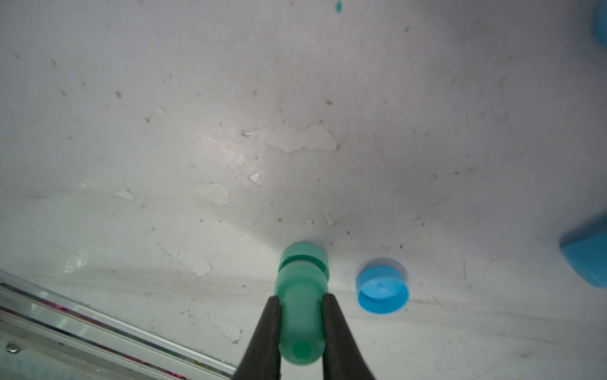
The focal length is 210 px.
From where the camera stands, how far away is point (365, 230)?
10.5cm

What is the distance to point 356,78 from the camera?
3.09 inches

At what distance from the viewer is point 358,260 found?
0.113 m

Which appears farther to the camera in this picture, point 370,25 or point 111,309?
point 111,309

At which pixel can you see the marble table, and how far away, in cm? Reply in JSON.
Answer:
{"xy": [229, 98], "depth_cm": 8.4}

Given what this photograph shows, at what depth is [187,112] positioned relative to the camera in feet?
0.288

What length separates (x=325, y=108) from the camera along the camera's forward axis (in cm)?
8.3

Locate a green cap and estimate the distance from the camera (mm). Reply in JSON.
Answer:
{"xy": [303, 253], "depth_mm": 107}

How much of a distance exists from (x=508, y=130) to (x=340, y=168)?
66 mm

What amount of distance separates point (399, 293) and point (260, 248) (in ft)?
0.257

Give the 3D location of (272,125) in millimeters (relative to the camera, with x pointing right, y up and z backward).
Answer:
(-11, 23, -87)

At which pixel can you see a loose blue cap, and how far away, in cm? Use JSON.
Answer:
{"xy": [382, 285], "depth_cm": 11.6}

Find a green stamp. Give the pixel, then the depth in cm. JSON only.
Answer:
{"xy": [302, 325], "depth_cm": 7.6}

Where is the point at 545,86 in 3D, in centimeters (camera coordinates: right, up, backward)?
(8.8, 3.3, -7.6)

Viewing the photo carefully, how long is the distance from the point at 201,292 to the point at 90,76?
11.5cm

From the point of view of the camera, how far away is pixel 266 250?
0.375ft

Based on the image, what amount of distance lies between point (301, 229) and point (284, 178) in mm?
27

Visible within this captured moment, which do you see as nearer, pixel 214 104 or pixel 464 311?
pixel 214 104

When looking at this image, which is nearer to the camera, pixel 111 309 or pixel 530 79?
pixel 530 79

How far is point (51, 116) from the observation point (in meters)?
0.092

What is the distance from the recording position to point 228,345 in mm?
152
